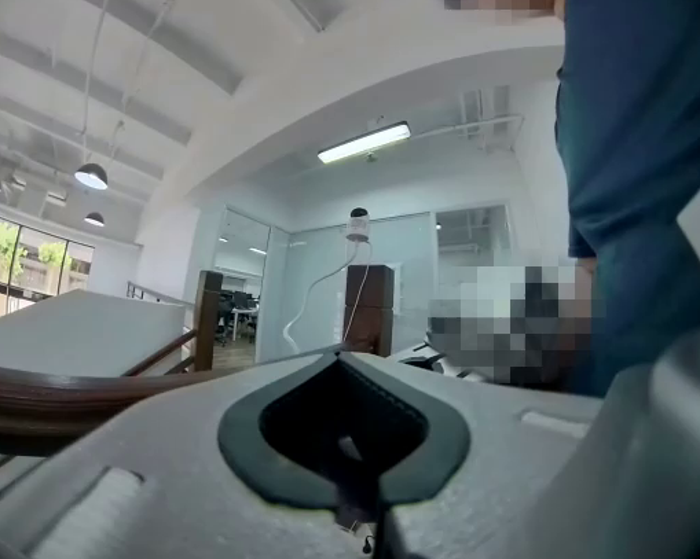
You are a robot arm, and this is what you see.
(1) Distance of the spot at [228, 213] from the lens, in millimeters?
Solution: The spot at [228, 213] sits about 2787 millimeters away.
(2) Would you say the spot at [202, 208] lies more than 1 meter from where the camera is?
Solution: Yes.
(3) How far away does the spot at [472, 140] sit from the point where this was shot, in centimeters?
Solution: It's about 226.0 centimeters away.
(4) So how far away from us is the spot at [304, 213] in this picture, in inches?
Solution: It's about 139.6 inches away.
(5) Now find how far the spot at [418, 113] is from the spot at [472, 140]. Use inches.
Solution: ~34.8 inches
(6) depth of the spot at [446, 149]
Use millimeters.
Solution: 2440 millimeters or so.
